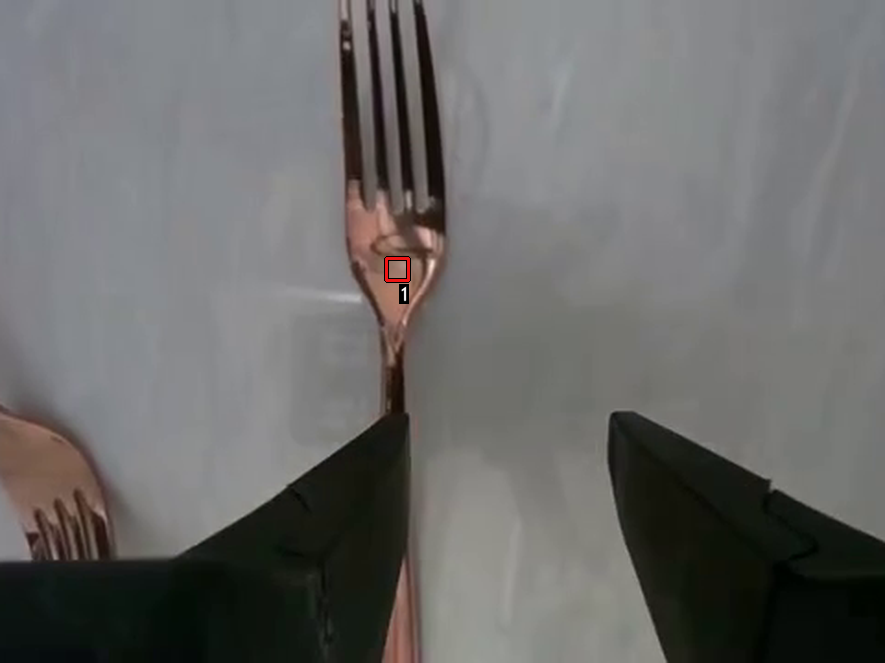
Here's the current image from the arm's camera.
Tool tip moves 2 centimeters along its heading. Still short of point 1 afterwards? yep
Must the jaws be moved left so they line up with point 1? yep
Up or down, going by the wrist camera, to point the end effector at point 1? Up in the wrist-cam view.
